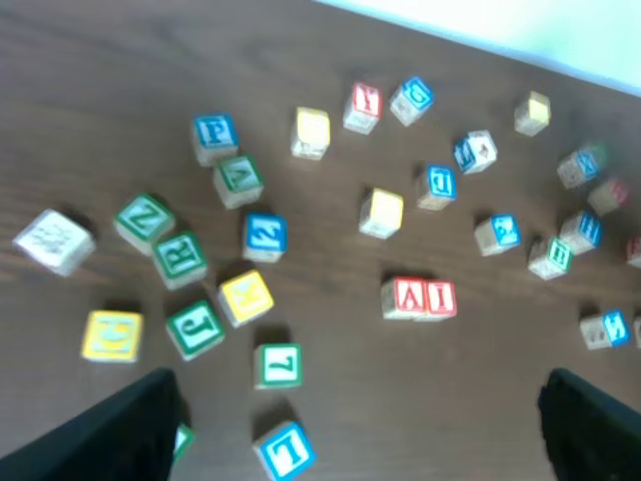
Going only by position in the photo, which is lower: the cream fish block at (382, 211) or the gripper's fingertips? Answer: the gripper's fingertips
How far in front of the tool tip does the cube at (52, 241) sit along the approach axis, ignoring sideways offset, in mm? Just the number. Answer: 186
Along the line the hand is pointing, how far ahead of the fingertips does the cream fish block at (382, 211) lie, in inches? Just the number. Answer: 11.7
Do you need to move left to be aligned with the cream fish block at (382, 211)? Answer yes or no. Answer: no
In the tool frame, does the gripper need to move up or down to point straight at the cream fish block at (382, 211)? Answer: down
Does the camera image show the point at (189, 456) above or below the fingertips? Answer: below
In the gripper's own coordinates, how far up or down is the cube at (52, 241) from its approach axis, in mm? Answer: down by 54
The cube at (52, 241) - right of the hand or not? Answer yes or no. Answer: no
